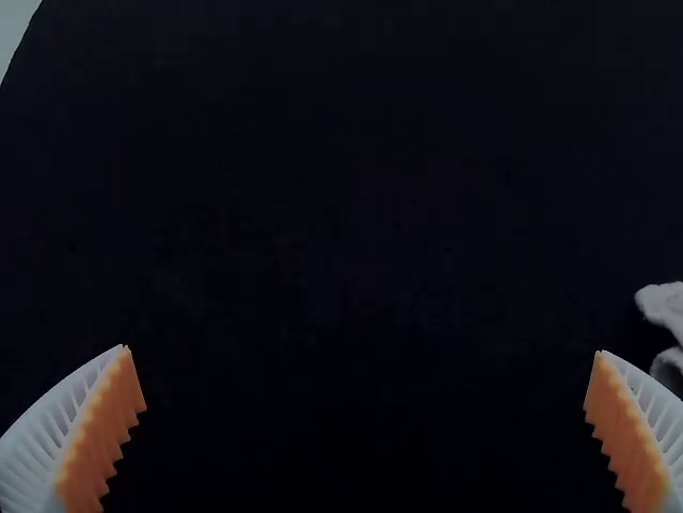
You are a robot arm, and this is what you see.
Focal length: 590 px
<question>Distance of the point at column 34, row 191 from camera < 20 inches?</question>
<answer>Yes</answer>
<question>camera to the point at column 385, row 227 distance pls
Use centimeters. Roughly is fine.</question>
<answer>24 centimeters</answer>
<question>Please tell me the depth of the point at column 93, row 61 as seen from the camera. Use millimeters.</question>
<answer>298 millimeters</answer>
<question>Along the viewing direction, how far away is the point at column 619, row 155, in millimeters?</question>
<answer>292 millimeters</answer>
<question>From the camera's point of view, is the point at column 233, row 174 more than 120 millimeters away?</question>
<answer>Yes</answer>
